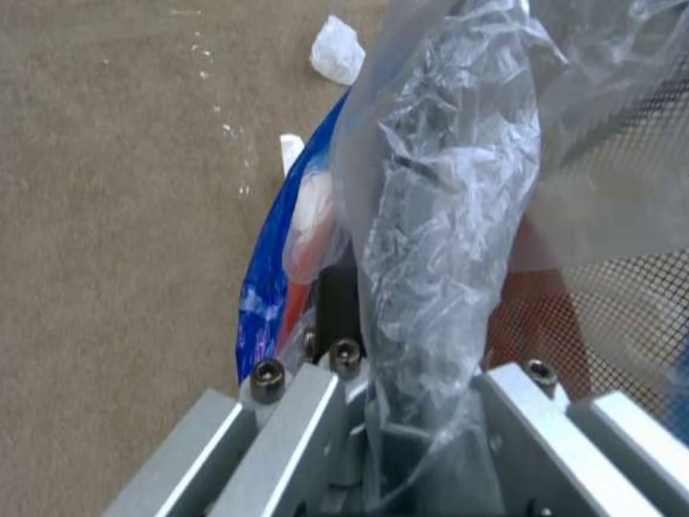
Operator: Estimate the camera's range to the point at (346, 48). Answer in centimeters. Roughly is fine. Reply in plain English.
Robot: The range from the camera to the point at (346, 48) is 59 cm.
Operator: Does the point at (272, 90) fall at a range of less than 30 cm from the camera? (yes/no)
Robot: No
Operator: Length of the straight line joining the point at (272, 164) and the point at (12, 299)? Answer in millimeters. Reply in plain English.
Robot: The actual distance between the point at (272, 164) and the point at (12, 299) is close to 291 mm.
